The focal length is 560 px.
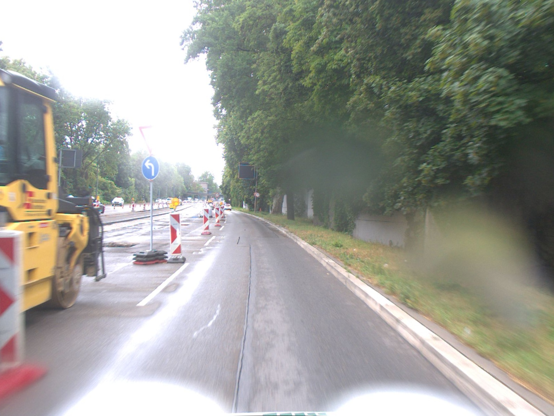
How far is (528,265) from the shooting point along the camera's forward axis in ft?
49.7

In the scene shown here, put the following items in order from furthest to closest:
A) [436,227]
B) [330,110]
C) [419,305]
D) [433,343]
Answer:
[330,110] > [436,227] > [419,305] > [433,343]

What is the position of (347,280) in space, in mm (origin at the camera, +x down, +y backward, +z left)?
(1385, -11251, -1421)

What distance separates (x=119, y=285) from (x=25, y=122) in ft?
15.2

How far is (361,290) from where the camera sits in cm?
976

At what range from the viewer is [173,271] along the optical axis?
12.9m

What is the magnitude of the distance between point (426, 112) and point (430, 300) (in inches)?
242

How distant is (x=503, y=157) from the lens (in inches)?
407

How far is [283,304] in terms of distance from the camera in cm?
874

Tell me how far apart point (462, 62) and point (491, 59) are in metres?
0.49

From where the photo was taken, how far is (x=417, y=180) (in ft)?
42.1

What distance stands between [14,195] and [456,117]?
828 centimetres

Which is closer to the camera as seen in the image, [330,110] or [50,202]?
[50,202]

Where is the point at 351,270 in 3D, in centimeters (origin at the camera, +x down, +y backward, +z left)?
(126, -1181, -157)

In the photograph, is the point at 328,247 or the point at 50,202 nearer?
the point at 50,202

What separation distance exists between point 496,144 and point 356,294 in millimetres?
3460

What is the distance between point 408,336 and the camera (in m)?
6.75

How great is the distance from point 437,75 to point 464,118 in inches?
58.1

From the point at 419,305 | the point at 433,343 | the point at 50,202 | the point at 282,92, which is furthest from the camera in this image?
the point at 282,92

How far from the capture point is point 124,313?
25.8 ft

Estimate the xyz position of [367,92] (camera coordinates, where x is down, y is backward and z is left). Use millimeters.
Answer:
(-3159, -16006, -2584)

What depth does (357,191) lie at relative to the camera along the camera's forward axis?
24435 mm

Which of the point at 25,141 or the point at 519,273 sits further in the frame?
the point at 519,273
